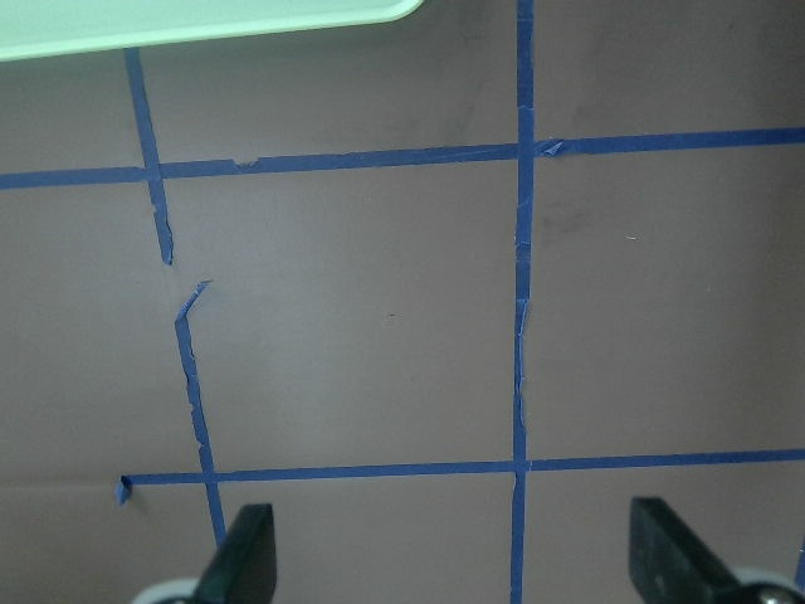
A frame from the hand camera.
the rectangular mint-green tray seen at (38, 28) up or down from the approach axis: up
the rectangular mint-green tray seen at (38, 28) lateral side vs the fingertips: left
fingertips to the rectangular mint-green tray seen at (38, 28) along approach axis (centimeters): 21.2
